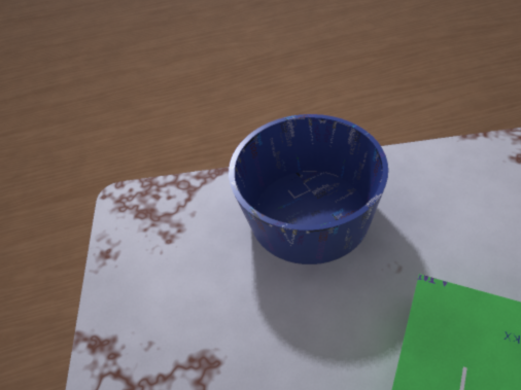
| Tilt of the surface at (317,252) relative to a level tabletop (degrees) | 80 |
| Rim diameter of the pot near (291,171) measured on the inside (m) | 0.097 |
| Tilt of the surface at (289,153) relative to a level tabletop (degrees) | 80 |
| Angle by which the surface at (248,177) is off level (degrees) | 80 |
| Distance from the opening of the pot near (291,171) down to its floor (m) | 0.048 |
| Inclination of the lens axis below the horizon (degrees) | 49 |
